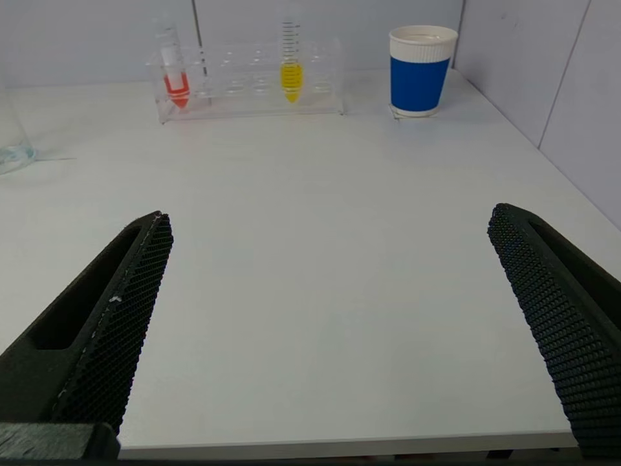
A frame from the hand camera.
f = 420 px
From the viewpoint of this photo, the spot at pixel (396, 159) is 45 centimetres away.
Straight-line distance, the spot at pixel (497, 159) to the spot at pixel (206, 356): 35 centimetres.
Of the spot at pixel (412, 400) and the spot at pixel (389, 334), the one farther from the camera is the spot at pixel (389, 334).
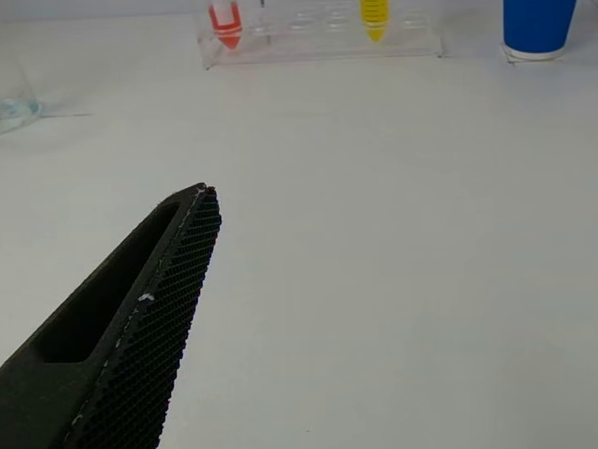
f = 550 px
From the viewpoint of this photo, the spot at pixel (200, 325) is 30 centimetres away.
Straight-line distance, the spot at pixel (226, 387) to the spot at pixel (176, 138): 25 centimetres.
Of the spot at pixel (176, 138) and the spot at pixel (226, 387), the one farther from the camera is the spot at pixel (176, 138).
